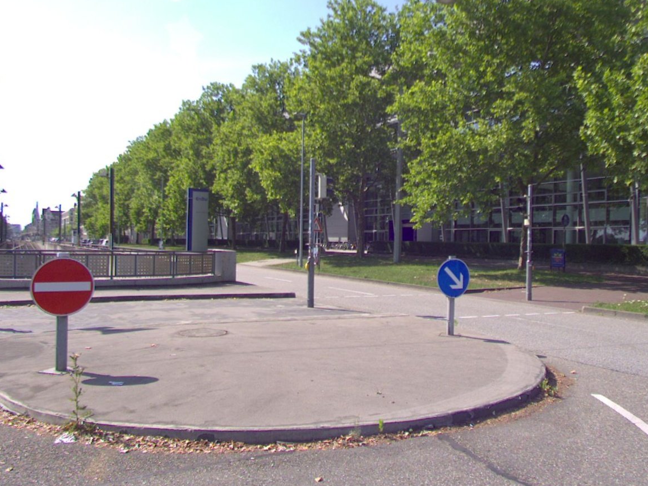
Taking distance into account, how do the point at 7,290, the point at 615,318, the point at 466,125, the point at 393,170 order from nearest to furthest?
1. the point at 615,318
2. the point at 7,290
3. the point at 466,125
4. the point at 393,170

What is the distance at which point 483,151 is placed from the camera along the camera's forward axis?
73.2 feet

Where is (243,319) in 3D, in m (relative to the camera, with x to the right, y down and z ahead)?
(-1.60, 1.48, 11.32)

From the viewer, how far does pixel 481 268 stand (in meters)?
32.0

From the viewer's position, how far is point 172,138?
63.0 meters

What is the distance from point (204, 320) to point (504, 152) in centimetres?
1719

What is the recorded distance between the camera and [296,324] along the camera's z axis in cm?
946

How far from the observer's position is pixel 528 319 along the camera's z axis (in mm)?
12678

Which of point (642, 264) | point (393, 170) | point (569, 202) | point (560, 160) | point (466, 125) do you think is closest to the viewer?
point (466, 125)

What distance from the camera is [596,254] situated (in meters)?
30.5

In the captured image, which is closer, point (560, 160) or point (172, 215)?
point (560, 160)

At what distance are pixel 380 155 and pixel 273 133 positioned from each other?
13.2 meters

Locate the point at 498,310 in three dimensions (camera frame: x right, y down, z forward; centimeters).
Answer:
(458, 173, 1450)

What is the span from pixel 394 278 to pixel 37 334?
60.1ft

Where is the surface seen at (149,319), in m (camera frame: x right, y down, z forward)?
(-3.31, 1.42, 10.81)

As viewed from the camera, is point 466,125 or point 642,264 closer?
point 466,125

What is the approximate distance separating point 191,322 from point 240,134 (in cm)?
3924

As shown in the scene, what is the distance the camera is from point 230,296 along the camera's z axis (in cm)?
1522

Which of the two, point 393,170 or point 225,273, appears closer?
point 225,273

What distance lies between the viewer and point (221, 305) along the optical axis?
1377 cm

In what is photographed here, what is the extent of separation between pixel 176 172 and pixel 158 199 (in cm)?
923

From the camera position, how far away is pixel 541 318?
42.6ft

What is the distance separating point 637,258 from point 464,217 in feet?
37.8
